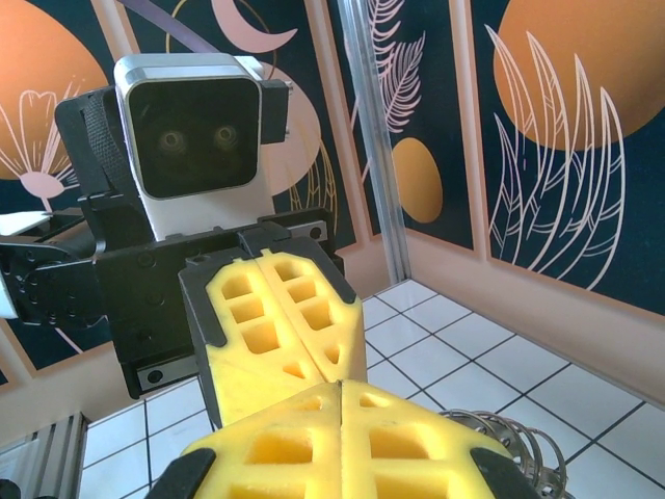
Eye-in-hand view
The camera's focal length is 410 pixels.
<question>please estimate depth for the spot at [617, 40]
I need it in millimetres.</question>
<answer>427 mm</answer>
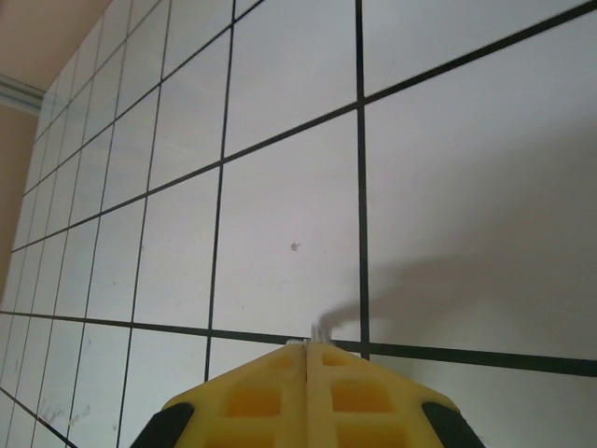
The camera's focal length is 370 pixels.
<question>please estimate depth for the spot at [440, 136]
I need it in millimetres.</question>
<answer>130 mm</answer>
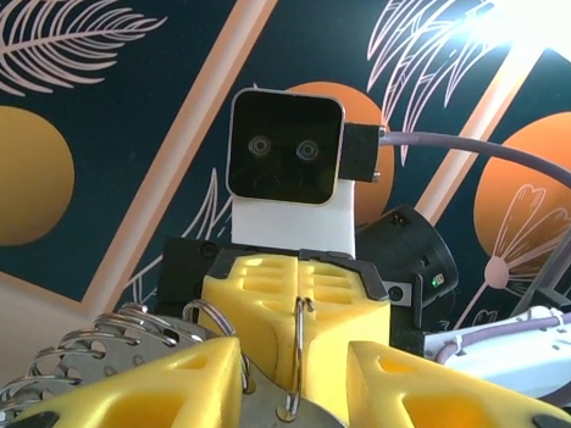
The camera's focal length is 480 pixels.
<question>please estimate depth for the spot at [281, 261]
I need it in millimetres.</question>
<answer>156 mm</answer>
